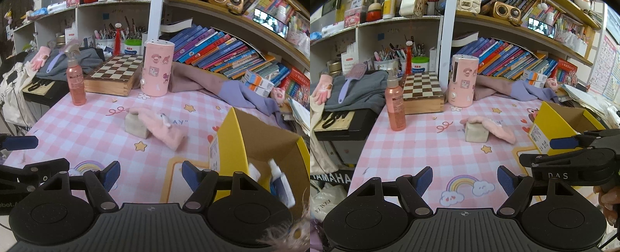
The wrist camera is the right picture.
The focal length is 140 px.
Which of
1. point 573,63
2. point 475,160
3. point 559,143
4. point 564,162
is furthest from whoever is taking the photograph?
point 573,63

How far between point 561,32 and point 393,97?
32.96 inches

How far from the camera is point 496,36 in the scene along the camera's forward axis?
680mm

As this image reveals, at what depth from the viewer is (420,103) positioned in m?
0.398

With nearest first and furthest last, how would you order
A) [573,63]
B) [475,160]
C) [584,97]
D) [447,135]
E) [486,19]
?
[475,160], [447,135], [486,19], [584,97], [573,63]

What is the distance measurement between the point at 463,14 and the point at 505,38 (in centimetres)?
36.4

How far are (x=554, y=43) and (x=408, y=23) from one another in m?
0.803

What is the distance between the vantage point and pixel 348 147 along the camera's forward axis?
787mm

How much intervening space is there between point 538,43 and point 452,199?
0.953 metres

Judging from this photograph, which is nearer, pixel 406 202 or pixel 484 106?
pixel 406 202

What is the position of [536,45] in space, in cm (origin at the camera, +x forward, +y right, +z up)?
(70.0, 43.8, 54.9)

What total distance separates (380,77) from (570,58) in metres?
1.282

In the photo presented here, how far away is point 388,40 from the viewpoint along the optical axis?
0.627 meters

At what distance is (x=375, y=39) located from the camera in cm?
57.5

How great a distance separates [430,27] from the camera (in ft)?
2.054

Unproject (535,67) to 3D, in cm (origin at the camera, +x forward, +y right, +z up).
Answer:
(68.5, 38.9, 37.1)

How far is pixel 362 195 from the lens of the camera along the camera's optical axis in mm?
66

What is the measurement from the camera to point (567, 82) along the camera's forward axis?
706 mm

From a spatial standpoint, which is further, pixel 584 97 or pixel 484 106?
pixel 584 97

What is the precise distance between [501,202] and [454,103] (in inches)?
13.42

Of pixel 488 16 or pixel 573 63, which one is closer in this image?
pixel 488 16

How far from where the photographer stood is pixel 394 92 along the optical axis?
286 millimetres

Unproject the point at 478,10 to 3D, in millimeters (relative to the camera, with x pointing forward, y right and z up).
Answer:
(421, 50, 494)
